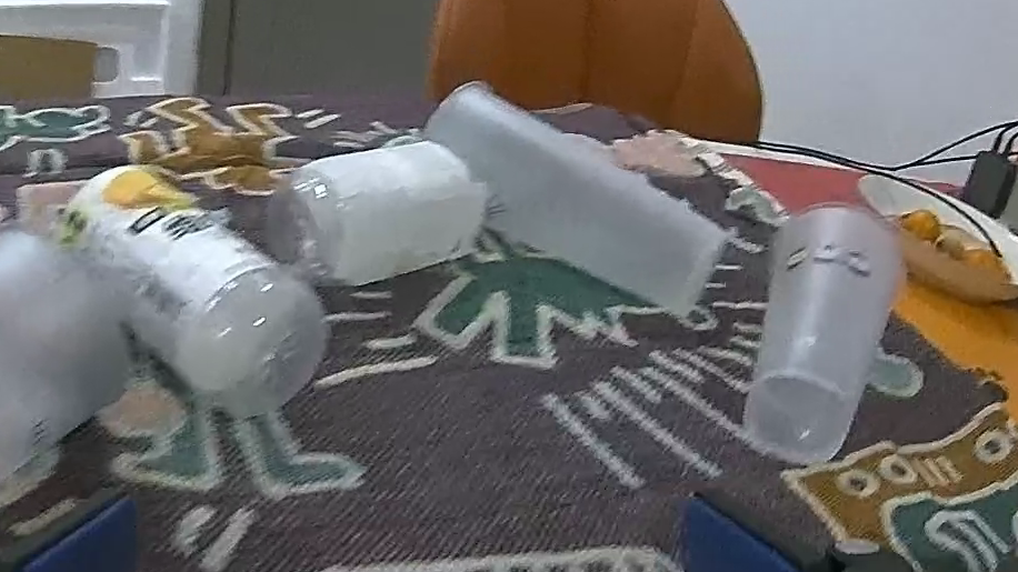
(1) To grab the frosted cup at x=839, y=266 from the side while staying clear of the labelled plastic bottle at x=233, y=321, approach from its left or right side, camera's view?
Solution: right
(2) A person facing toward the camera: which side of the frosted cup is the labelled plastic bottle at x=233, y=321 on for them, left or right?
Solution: right
